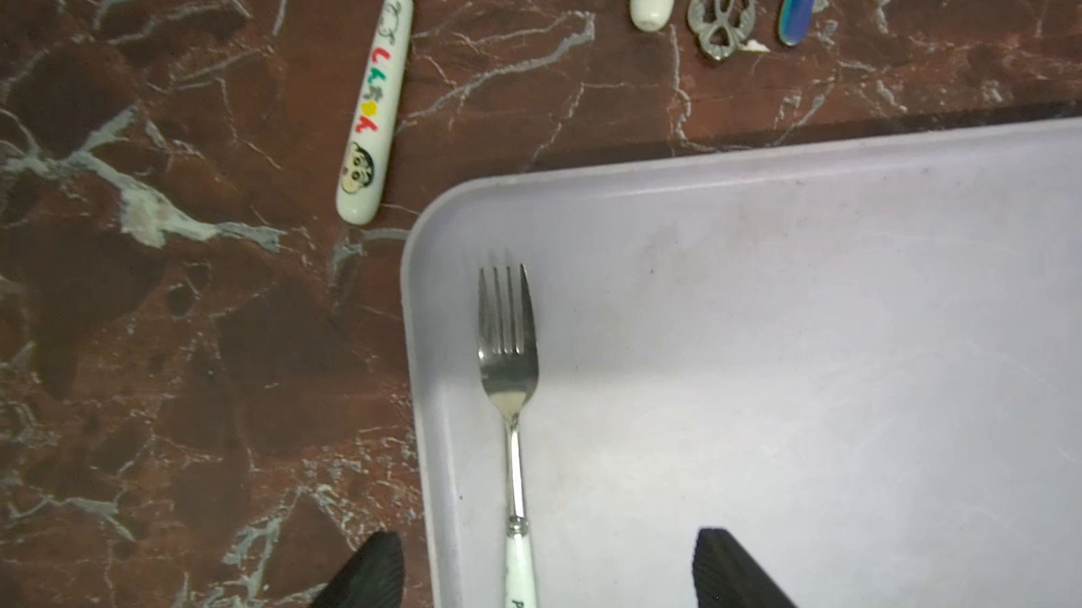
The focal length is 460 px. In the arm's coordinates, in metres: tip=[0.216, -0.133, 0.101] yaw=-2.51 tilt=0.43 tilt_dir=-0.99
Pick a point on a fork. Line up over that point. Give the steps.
Fork: at (509, 379)
Where the gripper would land: (541, 414)
Error right in the picture ≈ -0.012 m
Error up in the picture ≈ 0.014 m
Picture right, in the arm's axes = (cos(yaw), sin(yaw)) = (cos(-2.51), sin(-2.51)) = (-0.807, -0.590)
Picture up, in the arm's axes = (-sin(yaw), cos(yaw)) = (0.590, -0.807)
Move = error right × picture right + error up × picture up = -0.012 × (-0.807, -0.590) + 0.014 × (0.590, -0.807) = (0.018, -0.004) m
Target = tip + move = (0.216, -0.133) + (0.018, -0.004) = (0.234, -0.137) m
Distance to move = √(0.018² + (-0.004)²) = 0.018 m
Already lined up (within 0.02 m)? 0.018 < 0.02, so yes
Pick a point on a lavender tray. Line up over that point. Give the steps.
Lavender tray: at (884, 343)
Where the gripper would land: (541, 414)
Error right in the picture ≈ 0.136 m
Error up in the picture ≈ 0.027 m
Picture right, in the arm's axes = (cos(yaw), sin(yaw)) = (cos(-2.51), sin(-2.51)) = (-0.807, -0.590)
Picture up, in the arm's axes = (-sin(yaw), cos(yaw)) = (0.590, -0.807)
Move = error right × picture right + error up × picture up = 0.136 × (-0.807, -0.590) + 0.027 × (0.590, -0.807) = (-0.094, -0.102) m
Target = tip + move = (0.216, -0.133) + (-0.094, -0.102) = (0.122, -0.235) m
Distance to move = √((-0.094)² + (-0.102)²) = 0.139 m
Already lined up (within 0.02 m)? 0.139 ≥ 0.02, so no
